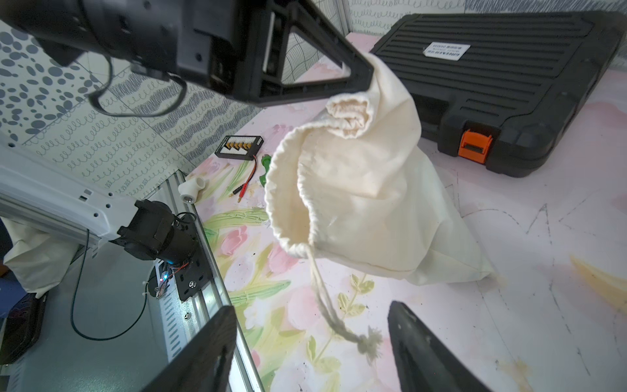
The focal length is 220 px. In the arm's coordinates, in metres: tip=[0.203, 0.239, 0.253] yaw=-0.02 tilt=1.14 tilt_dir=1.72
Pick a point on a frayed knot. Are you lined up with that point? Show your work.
Frayed knot: pixel (368, 341)
Where the gripper would land if lowered vertically: (374, 352)
Gap right in the image ≈ -0.006 m
Gap up in the image ≈ 0.011 m
Image right, in the arm's axes = (cos(yaw), sin(yaw)) = (cos(-0.02), sin(-0.02)) = (1.000, -0.020)
Image up, in the arm's axes = (-sin(yaw), cos(yaw)) = (0.020, 1.000)
Move = gap right × image right + gap up × image up = -0.006 × (1.000, -0.020) + 0.011 × (0.020, 1.000) = (-0.006, 0.011) m
Target = tip + move = (0.203, 0.239) + (-0.006, 0.011) = (0.197, 0.250) m
Distance to move = √((-0.006)² + 0.011²) = 0.013 m
Lined up (within 0.02 m)? 0.013 < 0.02, so yes
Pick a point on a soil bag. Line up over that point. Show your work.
Soil bag: pixel (356, 190)
Where the gripper would land if lowered vertically: (374, 352)
Gap right in the image ≈ 0.023 m (measured parallel to the ground, though from here the point appears left of the landing spot)
Gap up in the image ≈ 0.075 m
Image right, in the arm's axes = (cos(yaw), sin(yaw)) = (cos(-0.02), sin(-0.02)) = (1.000, -0.020)
Image up, in the arm's axes = (-sin(yaw), cos(yaw)) = (0.020, 1.000)
Move = gap right × image right + gap up × image up = 0.023 × (1.000, -0.020) + 0.075 × (0.020, 1.000) = (0.025, 0.075) m
Target = tip + move = (0.203, 0.239) + (0.025, 0.075) = (0.228, 0.314) m
Distance to move = √(0.025² + 0.075²) = 0.079 m
Lined up before the move (within 0.02 m)? 0.079 ≥ 0.02, so no
